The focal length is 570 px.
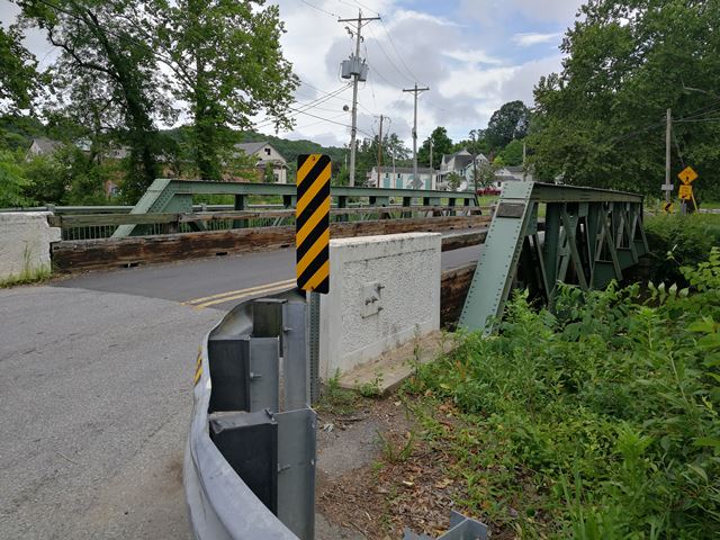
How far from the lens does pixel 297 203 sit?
4199 millimetres

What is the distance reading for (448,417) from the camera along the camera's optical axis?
4.67m

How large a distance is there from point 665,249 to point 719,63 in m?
25.2

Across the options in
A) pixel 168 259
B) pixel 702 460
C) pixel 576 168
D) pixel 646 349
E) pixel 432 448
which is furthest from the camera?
pixel 576 168

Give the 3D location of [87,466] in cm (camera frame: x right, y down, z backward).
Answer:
(-163, 117, -341)

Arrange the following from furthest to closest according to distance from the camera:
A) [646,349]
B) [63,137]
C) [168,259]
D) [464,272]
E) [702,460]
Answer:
[63,137]
[168,259]
[464,272]
[646,349]
[702,460]

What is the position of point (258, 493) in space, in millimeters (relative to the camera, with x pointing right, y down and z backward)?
(-337, 739, -1888)

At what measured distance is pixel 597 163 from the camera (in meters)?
38.6

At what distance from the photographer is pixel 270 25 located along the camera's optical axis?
26.2 m

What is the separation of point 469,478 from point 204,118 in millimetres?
23378

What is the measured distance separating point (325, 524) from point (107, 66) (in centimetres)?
2364

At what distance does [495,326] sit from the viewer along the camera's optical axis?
7289 millimetres

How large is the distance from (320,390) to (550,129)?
40130 mm

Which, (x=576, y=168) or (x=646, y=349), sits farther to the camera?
(x=576, y=168)

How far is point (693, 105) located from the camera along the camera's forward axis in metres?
38.8

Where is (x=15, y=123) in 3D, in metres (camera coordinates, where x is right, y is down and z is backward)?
(-12.21, -5.20, -20.20)

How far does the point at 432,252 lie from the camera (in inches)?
265

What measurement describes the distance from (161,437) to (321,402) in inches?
52.7

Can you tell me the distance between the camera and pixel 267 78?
1019 inches

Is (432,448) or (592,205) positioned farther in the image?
(592,205)

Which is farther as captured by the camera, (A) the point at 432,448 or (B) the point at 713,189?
(B) the point at 713,189

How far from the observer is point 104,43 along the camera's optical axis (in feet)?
71.5

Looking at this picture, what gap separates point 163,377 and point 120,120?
70.4ft
